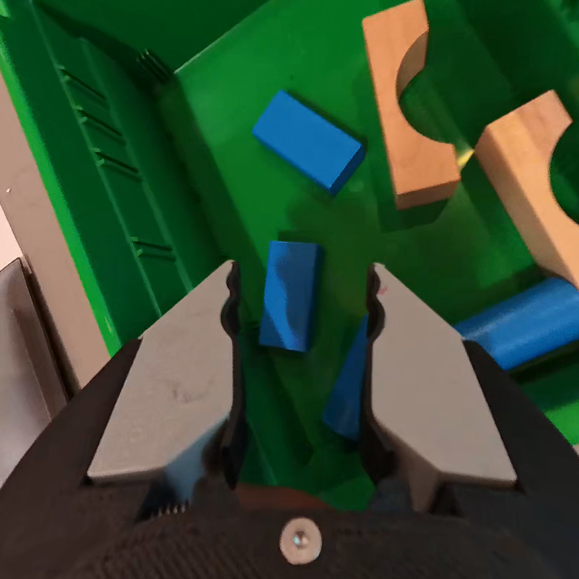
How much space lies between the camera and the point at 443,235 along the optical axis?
0.188 meters

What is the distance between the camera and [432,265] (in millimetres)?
189

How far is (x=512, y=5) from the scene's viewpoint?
0.154 metres

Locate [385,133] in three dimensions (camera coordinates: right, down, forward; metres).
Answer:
(0.047, -0.076, 0.170)

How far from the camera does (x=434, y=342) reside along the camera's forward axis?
0.295 ft

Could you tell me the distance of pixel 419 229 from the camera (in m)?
0.192

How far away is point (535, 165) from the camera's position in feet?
0.492

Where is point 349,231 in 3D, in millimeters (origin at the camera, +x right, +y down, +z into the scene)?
(36, -34, 204)

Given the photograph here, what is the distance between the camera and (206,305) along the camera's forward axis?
106 mm

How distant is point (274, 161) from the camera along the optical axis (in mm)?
220

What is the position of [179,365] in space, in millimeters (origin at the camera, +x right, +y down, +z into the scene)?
(-26, 18, 85)

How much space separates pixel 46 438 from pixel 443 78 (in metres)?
0.231

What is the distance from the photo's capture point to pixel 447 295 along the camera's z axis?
0.186 meters

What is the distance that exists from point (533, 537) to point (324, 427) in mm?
161

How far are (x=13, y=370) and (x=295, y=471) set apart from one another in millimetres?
234
